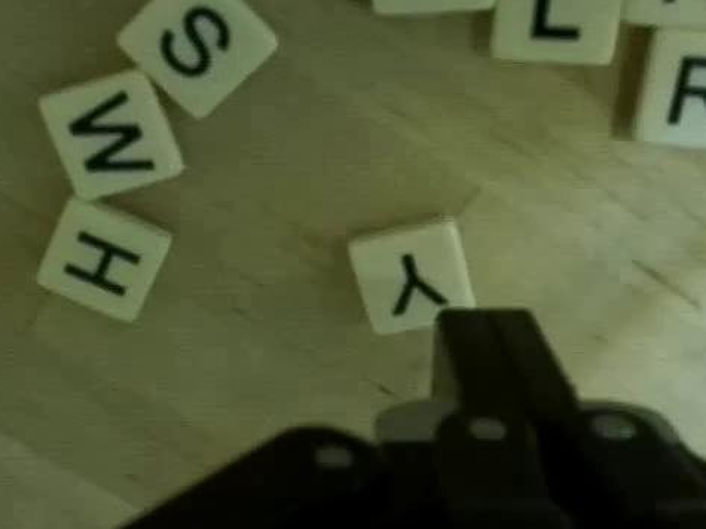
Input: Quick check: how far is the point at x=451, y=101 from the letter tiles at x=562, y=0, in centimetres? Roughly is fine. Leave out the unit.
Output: 2
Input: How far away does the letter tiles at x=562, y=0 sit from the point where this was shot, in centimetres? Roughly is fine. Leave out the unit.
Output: 17
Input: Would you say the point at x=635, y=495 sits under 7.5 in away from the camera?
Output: yes
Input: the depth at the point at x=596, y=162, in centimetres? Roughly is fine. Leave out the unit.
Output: 18
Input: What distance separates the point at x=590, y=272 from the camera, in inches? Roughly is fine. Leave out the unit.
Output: 8
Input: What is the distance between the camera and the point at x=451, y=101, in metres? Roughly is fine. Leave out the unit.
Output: 0.18
